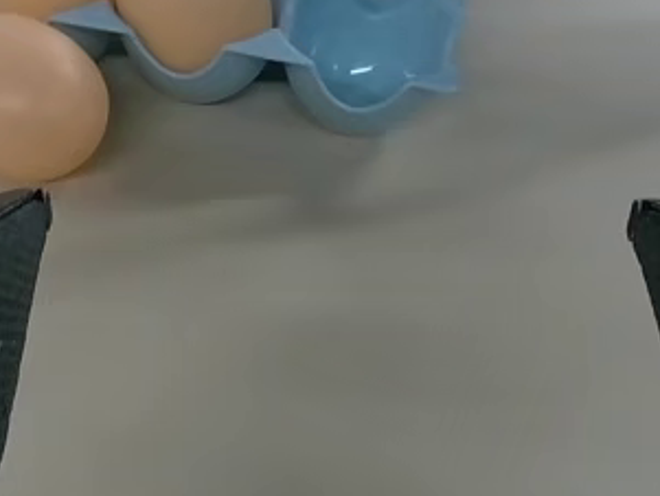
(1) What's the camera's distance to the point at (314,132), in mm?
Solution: 234 millimeters
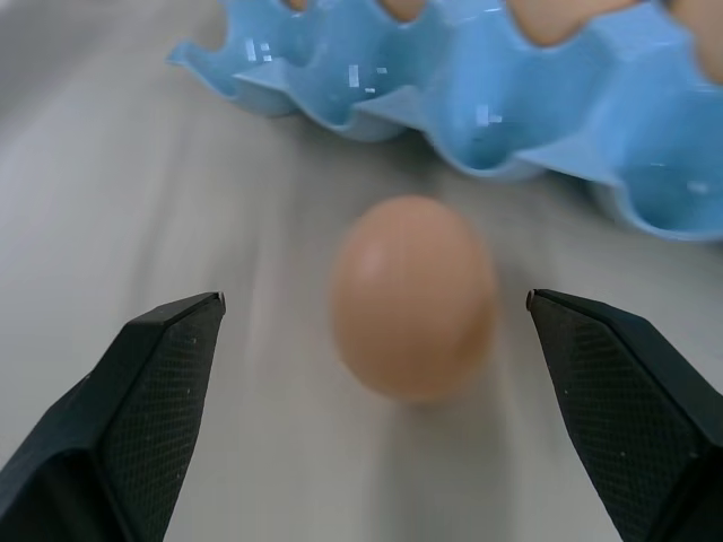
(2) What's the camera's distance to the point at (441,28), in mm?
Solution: 127 millimeters
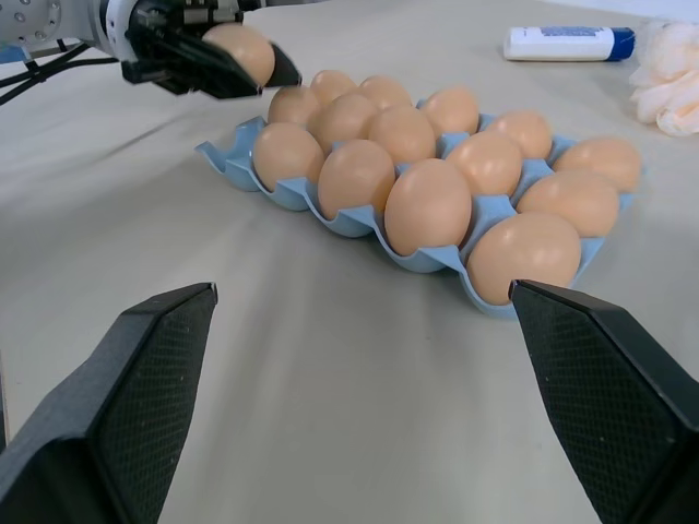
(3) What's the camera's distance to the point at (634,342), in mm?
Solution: 66 millimeters
